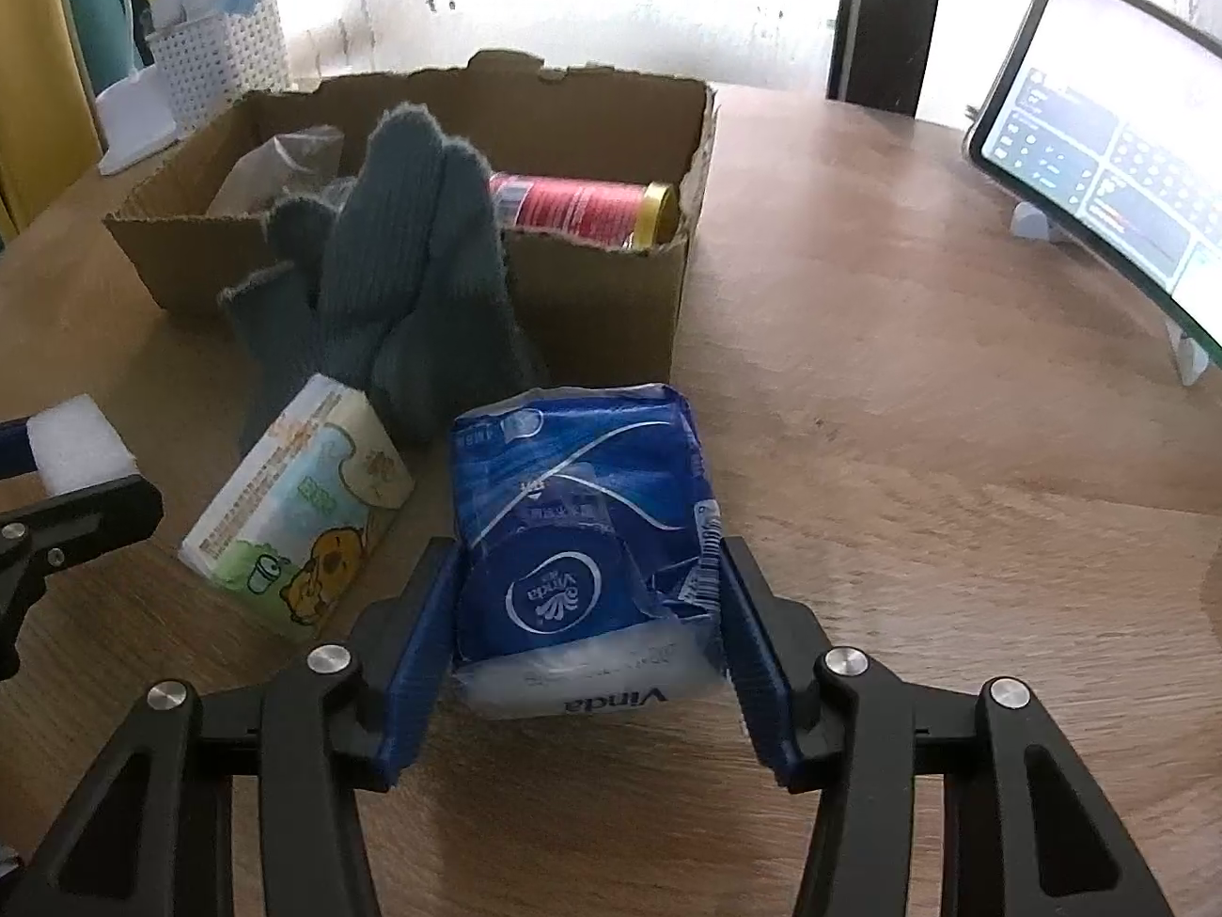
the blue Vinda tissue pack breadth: 5.0 centimeters.
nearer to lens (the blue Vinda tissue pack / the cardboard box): The blue Vinda tissue pack.
